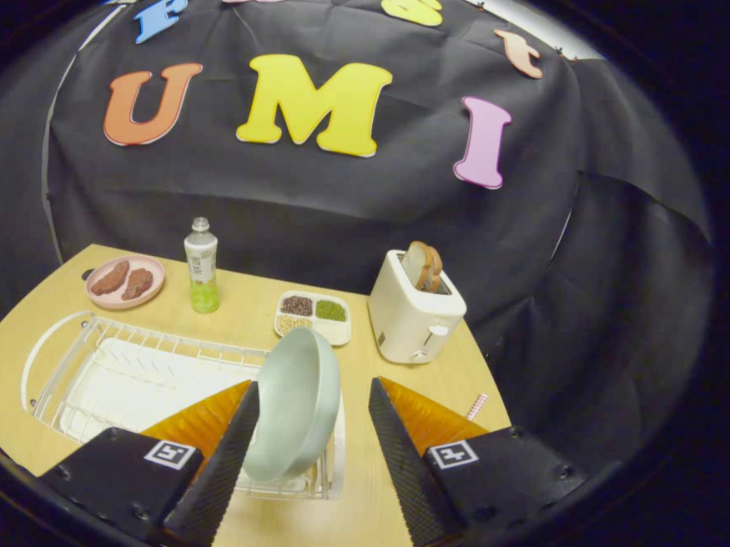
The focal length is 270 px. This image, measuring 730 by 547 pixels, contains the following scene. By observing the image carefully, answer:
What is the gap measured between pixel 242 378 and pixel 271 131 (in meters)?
0.592

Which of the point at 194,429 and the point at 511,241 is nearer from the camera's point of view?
the point at 194,429

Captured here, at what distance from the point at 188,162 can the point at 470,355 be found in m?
0.876

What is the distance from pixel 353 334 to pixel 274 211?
0.384m

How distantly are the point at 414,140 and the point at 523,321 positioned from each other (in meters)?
0.786

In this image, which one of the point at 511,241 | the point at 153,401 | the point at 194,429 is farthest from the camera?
the point at 511,241

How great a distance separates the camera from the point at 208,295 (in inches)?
17.94

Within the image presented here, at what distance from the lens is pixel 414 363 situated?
49.7 cm

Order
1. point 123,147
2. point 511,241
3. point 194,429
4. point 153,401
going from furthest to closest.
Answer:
point 511,241 → point 123,147 → point 153,401 → point 194,429

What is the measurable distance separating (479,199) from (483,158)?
134 millimetres

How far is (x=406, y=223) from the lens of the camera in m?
0.686

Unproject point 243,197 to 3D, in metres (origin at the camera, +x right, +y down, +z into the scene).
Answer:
(-0.289, -0.217, 0.582)

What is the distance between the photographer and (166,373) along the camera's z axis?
298 mm

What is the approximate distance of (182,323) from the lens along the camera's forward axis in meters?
0.416

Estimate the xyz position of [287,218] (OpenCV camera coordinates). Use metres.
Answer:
(-0.187, -0.158, 0.631)

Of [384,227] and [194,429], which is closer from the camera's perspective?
[194,429]

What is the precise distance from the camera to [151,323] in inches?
14.93

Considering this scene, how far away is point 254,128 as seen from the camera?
499mm

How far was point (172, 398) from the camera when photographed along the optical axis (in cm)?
26.5

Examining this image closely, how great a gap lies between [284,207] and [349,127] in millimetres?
277

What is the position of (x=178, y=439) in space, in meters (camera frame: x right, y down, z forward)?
(-0.065, 0.072, 0.062)

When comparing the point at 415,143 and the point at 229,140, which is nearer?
the point at 229,140

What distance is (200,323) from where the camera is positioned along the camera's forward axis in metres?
0.437
